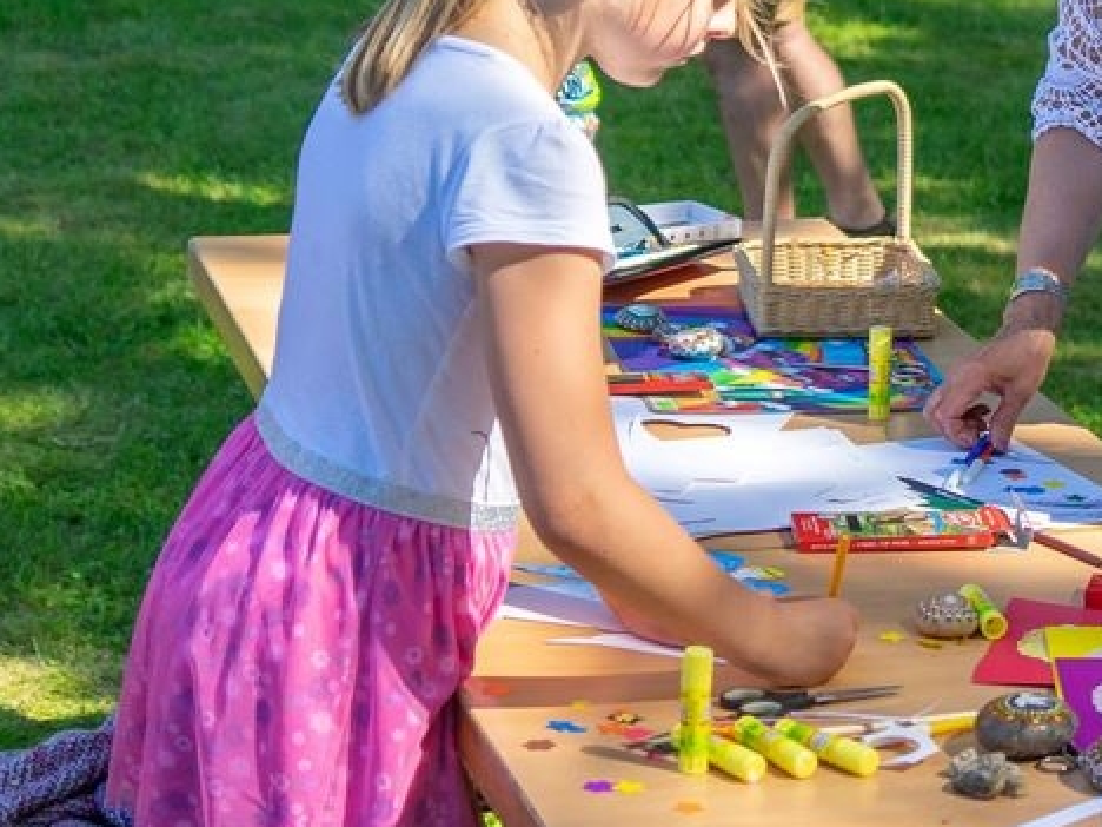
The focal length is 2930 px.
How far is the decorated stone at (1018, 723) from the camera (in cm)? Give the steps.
Endpoints: (973, 729), (1075, 729)
Actual span ≈ 8.5 cm
Span in pixels = 1075 - 973 = 102 px
Distance = focal length · actual span / span in pixels = 2930 · 8.5 / 102 = 244.2 cm
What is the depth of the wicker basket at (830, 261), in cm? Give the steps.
Endpoints: (840, 87), (840, 336)
Actual span ≈ 32.1 cm
Span in pixels = 336 - 87 = 249 px
Distance = focal length · actual span / span in pixels = 2930 · 32.1 / 249 = 377.7 cm
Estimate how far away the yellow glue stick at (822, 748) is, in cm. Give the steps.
Endpoints: (773, 729), (880, 765)
Actual span ≈ 9.3 cm
Span in pixels = √((880 - 773)² + (765 - 729)²) = 113 px
Distance = focal length · actual span / span in pixels = 2930 · 9.3 / 113 = 241.1 cm
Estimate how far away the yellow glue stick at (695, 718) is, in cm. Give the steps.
Endpoints: (697, 645), (691, 775)
Actual span ≈ 10.8 cm
Span in pixels = √((697 - 691)² + (775 - 645)²) = 130 px
Distance = focal length · actual span / span in pixels = 2930 · 10.8 / 130 = 243.4 cm
